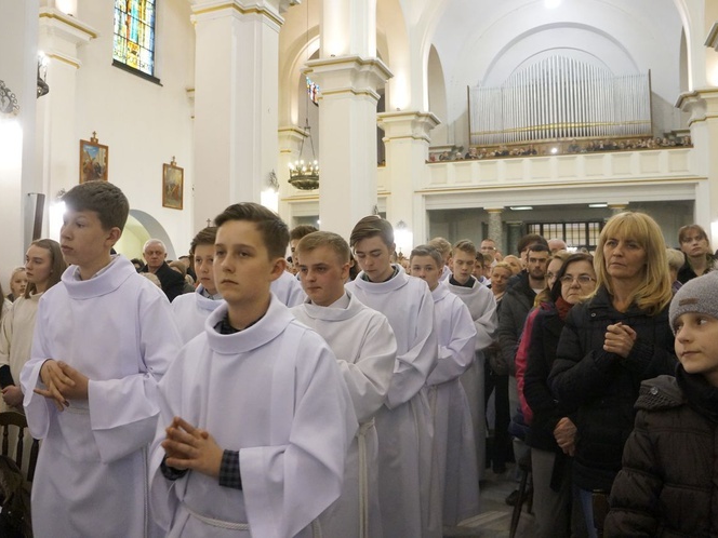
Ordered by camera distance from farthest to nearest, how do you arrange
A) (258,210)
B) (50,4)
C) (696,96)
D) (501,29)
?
(501,29), (696,96), (50,4), (258,210)

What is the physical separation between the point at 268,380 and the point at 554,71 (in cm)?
2387

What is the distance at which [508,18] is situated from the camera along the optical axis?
23.6m

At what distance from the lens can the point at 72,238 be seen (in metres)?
2.76

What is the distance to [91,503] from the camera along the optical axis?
2647 mm

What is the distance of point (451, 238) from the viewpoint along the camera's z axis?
23.1m

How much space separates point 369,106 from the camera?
13092mm

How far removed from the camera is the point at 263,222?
2.15 m

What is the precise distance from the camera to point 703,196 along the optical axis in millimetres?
17849

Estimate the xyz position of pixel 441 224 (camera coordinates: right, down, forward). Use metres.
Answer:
(3.05, -1.65, 23.10)

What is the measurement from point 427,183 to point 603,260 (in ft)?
57.5

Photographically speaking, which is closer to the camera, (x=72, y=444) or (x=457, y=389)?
(x=72, y=444)

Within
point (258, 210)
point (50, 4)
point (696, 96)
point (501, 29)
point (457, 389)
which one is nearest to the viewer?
point (258, 210)

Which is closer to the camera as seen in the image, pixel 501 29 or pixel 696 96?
pixel 696 96

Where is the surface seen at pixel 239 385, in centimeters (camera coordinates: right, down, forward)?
(-38, 37, 203)

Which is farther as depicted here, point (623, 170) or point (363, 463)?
point (623, 170)

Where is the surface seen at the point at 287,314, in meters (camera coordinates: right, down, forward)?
(-0.24, 0.16, 2.13)

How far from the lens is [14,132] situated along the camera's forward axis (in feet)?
19.9

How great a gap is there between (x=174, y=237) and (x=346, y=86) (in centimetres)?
819

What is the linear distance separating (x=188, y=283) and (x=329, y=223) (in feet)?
17.4

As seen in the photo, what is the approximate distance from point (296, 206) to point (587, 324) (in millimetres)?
19426

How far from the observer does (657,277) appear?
2.71 metres

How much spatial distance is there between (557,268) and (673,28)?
21637mm
